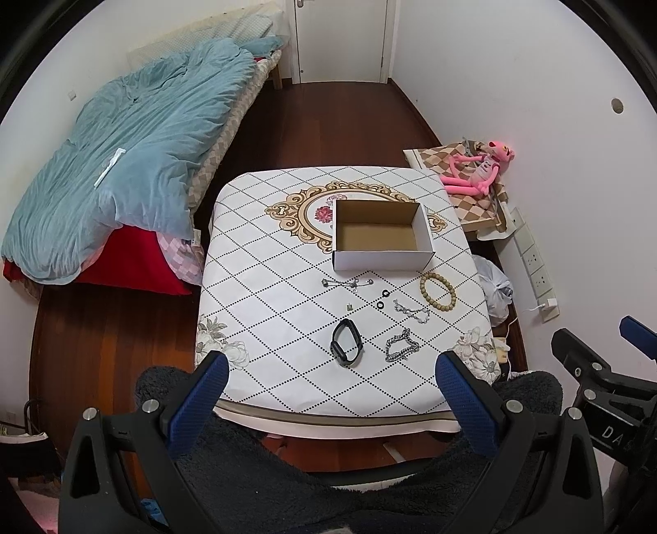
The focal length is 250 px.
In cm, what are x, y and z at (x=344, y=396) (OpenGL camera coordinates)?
(2.3, -18.9, -37.7)

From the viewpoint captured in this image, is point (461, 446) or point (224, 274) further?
point (224, 274)

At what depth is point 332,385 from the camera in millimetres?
385

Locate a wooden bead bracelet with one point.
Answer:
(439, 285)

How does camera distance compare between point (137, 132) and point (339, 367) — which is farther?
point (137, 132)

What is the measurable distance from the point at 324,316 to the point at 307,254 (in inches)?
5.19

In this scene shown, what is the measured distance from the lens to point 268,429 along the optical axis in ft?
1.14

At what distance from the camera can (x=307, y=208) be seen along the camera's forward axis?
1.811 ft

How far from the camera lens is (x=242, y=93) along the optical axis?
888 millimetres

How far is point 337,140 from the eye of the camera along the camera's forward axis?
1.39m

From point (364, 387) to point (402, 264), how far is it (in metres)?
0.23

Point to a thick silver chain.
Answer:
[402, 351]

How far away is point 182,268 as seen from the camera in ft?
1.99

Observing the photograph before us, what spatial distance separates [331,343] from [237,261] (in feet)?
0.82

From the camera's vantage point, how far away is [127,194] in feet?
1.35

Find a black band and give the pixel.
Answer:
[346, 342]

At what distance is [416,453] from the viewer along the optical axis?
26.62 inches

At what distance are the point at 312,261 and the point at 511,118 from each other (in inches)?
37.46

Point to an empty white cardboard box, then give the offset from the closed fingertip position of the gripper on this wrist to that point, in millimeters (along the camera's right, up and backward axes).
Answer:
[381,234], offset (108, 128, -384)

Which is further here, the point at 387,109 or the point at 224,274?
the point at 387,109

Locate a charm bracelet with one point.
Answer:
(346, 283)

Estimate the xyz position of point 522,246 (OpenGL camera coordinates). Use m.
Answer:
(0.726, 0.122, -0.740)

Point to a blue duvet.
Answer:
[123,164]
